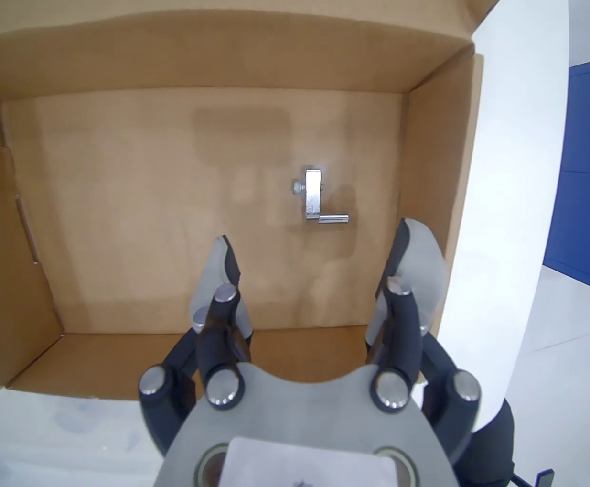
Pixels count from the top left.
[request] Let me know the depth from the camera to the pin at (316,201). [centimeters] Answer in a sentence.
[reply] I'd say 15.8 cm.
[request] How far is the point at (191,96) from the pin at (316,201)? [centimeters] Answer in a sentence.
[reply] I'd say 11.4 cm.
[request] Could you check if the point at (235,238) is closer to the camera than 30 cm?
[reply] Yes.
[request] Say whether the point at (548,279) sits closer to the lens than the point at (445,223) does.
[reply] No.
